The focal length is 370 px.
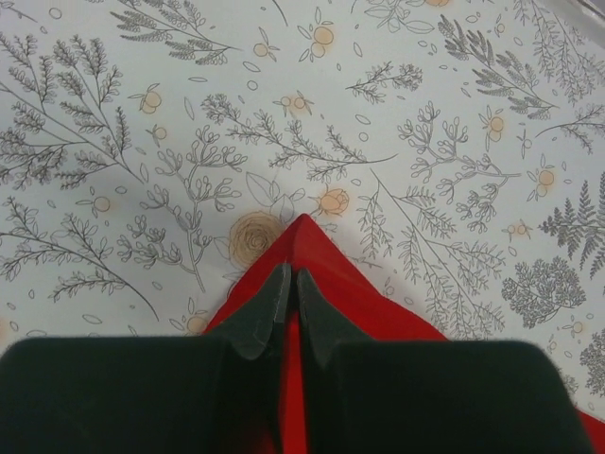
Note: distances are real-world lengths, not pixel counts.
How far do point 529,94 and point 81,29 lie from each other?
0.300 metres

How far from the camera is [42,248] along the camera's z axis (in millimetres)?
215

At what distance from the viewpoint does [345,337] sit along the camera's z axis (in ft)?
0.260

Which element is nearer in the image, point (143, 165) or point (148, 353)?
point (148, 353)

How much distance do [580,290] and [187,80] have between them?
326mm

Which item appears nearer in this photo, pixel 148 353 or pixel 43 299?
pixel 148 353

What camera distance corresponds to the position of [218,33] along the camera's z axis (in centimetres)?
22.5

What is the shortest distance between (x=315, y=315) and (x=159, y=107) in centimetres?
18.2

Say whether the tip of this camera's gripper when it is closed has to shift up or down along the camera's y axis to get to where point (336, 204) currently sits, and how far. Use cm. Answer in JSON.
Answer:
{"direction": "up", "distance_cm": 3.5}

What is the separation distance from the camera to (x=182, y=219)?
22.8 cm

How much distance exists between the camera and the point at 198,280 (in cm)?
23.3

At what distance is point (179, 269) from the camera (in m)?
0.230

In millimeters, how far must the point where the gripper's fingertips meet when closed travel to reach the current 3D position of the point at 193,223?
104

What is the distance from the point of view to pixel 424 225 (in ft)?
0.848

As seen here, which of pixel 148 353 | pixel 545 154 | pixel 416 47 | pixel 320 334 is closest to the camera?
pixel 148 353

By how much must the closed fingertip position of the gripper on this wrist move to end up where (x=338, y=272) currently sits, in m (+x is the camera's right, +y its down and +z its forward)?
(0.030, 0.010, 0.096)

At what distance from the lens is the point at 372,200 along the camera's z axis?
25.0 centimetres

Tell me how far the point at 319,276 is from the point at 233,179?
8.2 cm

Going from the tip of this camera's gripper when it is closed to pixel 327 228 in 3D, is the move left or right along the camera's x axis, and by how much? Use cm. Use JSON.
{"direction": "right", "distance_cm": 2.3}

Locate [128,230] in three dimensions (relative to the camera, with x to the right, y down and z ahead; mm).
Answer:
(-101, 0, 223)

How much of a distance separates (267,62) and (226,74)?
0.027m

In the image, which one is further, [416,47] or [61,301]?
[416,47]

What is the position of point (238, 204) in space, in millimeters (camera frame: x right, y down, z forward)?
(-35, -16, 234)

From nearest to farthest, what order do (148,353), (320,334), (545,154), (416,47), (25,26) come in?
(148,353), (320,334), (25,26), (416,47), (545,154)

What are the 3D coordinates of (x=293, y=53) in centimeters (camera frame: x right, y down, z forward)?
(-0.1, -11.2, 23.4)

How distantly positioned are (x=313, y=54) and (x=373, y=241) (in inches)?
5.05

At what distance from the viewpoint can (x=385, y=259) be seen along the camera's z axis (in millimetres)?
255
